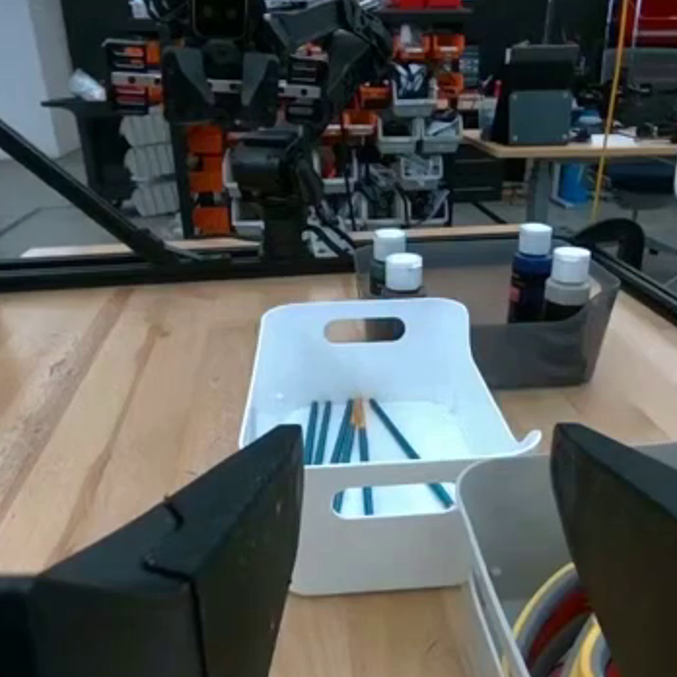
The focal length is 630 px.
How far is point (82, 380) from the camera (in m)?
0.516
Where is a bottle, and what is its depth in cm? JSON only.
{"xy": [567, 288], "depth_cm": 47.1}
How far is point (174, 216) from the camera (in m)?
2.775
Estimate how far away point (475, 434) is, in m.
0.385
